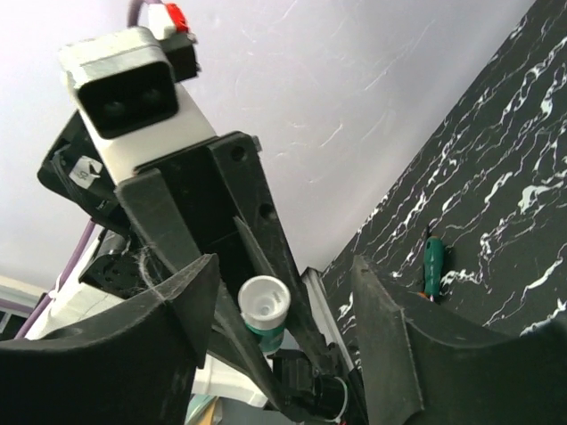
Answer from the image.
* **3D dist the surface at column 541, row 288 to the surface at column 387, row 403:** 42.0 cm.
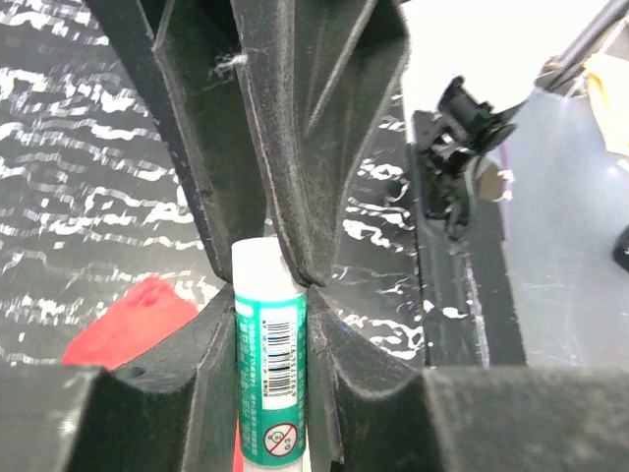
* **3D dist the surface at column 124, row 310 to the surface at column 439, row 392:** 43.3 cm.
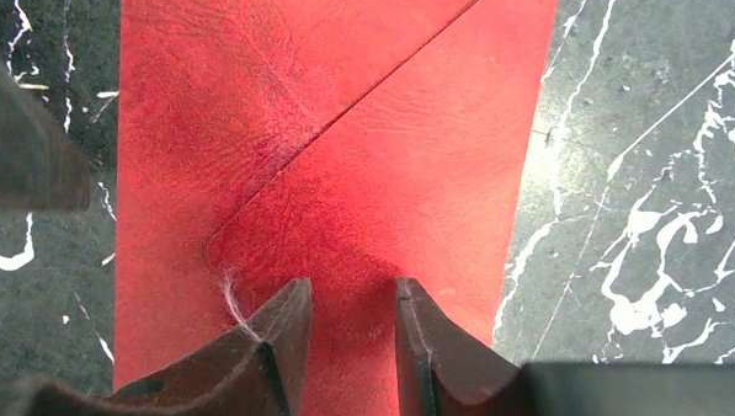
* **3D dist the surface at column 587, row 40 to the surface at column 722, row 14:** 4.0 cm.
